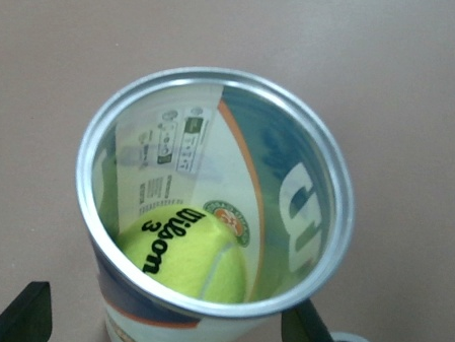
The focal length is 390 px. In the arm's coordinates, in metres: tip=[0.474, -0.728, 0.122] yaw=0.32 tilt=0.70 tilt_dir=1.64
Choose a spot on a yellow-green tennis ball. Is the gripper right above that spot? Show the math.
Yellow-green tennis ball: at (186, 257)
Where the gripper would land: (166, 307)
Offset right in the picture ≈ 0.006 m
Offset up in the picture ≈ 0.018 m
Picture right, in the arm's axes = (cos(yaw), sin(yaw)) = (cos(0.32), sin(0.32)) = (0.949, 0.315)
Picture up, in the arm's axes = (-sin(yaw), cos(yaw)) = (-0.315, 0.949)
Move = offset right * picture right + offset up * picture up = 0.006 * (0.949, 0.315) + 0.018 * (-0.315, 0.949) = (0.000, 0.019) m
New position = tip + move = (0.474, -0.728) + (0.000, 0.019) = (0.474, -0.709) m
Distance to move = sqrt(0.000^2 + 0.019^2) = 0.019 m
Lined up (within 0.02 m)? 0.019 < 0.02, so yes
